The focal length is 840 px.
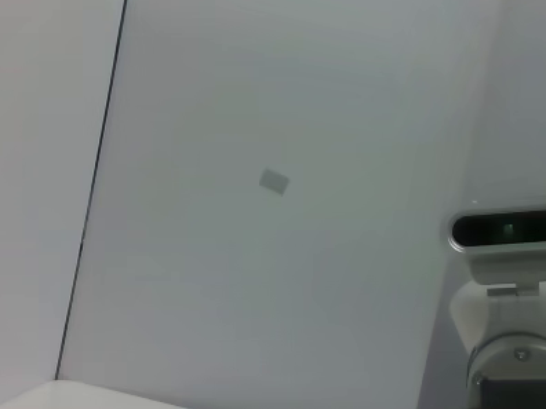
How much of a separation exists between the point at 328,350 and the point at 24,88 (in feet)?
1.23

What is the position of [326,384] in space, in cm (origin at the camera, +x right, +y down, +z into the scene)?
(5.2, 17.8, 82.5)

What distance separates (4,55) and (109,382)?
35.8cm

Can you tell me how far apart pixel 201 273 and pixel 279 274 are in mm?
77

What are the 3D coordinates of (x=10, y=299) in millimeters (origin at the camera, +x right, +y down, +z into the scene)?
(-226, 82, 734)

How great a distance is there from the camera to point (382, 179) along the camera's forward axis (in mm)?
804

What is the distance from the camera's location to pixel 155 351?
0.84 metres

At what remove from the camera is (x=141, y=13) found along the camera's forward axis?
81.2cm

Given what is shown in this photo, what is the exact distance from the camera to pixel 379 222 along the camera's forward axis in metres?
0.81

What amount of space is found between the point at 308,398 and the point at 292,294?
10.5cm

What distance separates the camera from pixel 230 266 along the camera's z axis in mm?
827

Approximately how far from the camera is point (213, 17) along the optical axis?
2.639ft

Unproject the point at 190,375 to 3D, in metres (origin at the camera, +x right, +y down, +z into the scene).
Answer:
(-0.082, 0.171, 0.840)

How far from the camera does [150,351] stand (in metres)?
0.84

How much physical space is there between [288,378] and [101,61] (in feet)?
1.17

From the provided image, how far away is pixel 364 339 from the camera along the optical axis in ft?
2.68

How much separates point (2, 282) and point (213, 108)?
0.25m

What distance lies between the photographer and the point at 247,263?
0.82 m
